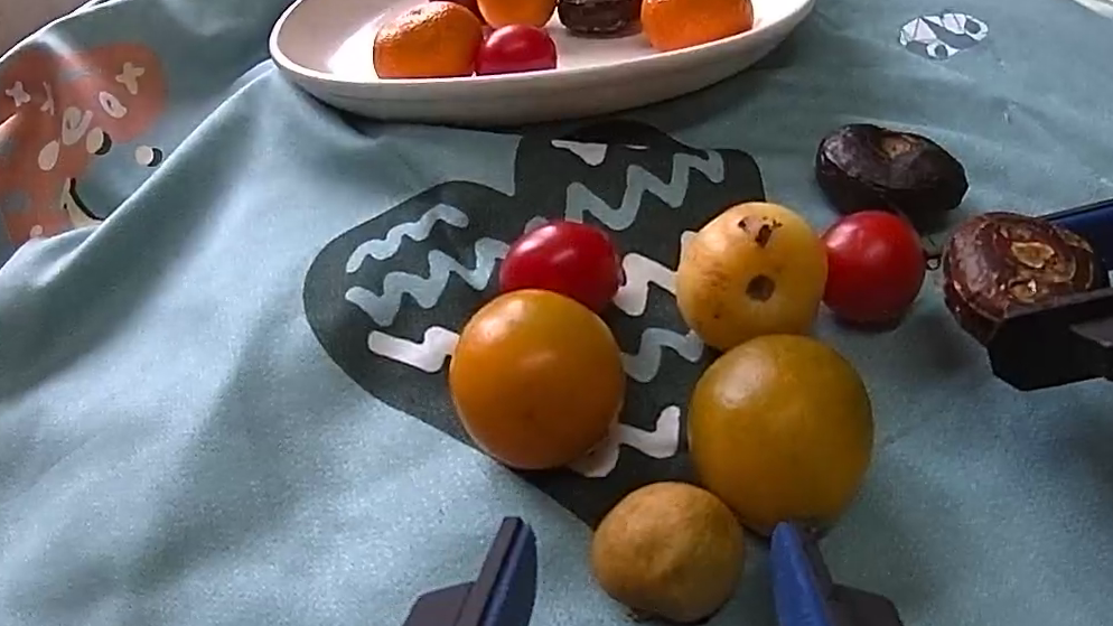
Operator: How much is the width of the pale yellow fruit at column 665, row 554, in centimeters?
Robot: approximately 2.7 cm
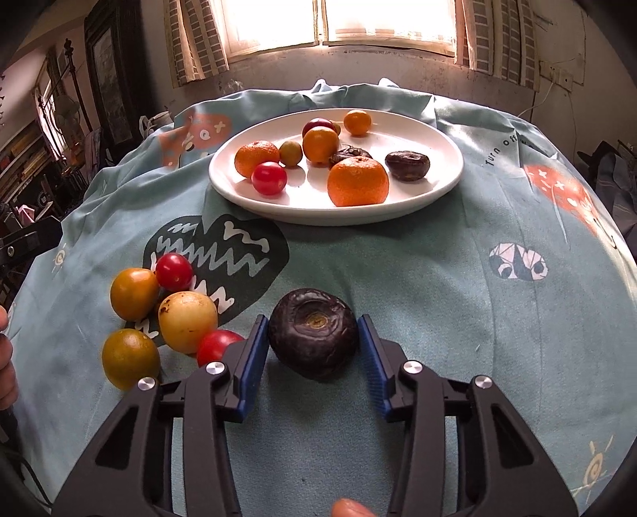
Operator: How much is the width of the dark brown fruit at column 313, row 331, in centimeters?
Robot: approximately 4.4 cm
